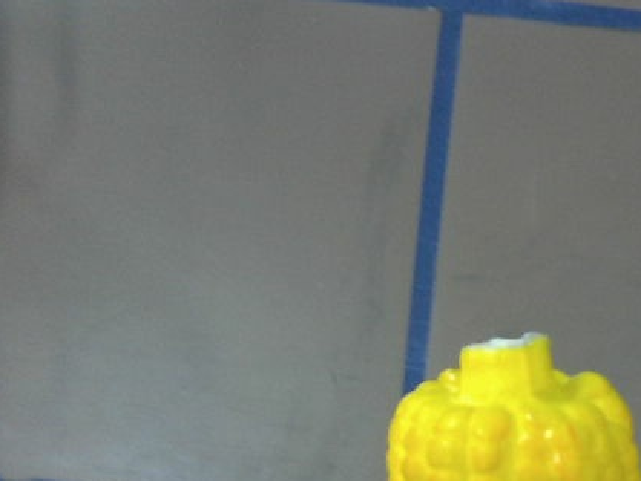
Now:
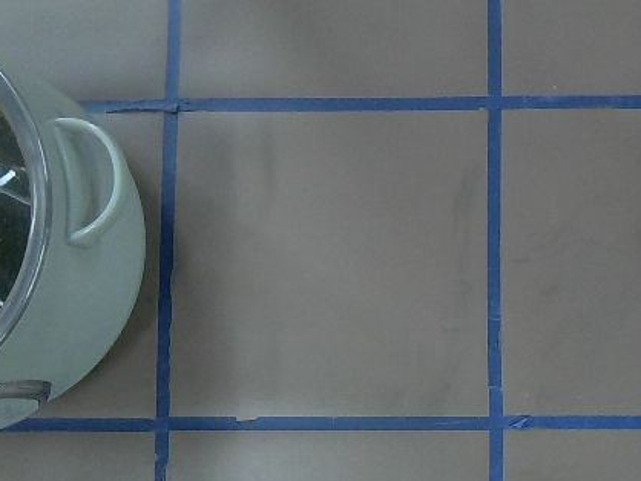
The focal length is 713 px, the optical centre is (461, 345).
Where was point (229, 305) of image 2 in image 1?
out of view
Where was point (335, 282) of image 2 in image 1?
[165, 281]
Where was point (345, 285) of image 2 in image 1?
[181, 288]
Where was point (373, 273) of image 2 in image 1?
[227, 273]
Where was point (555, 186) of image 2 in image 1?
[540, 160]
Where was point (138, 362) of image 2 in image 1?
out of view
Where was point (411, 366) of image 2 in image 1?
[276, 429]
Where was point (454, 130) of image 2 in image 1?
[382, 46]
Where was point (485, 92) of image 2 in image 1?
out of view
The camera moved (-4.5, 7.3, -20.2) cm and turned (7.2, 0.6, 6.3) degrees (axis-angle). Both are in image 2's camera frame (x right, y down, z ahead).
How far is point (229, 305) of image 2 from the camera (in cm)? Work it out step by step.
Match in image 1: out of view, so can't triangulate
Estimated depth ≈ 52.3 cm
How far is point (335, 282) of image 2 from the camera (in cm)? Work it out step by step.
Match in image 1: (165, 281)
Lens distortion: small
Corrected for the turn = (165, 281) rotated by (-7.2, -0.6, -6.3) degrees = (156, 404)
Disparity in x = 156 - 335 = -179 px
Pixels from centre = 156 - 461 = -305 px
Depth = (focal length · move right - pixels from centre · move ahead) / disparity = (713 · (-4.5) - (-305) · (-20.2)) / (-179) = (-3208.5 - 6161) / (-179) = -9369.5 / (-179) = 52.3 cm
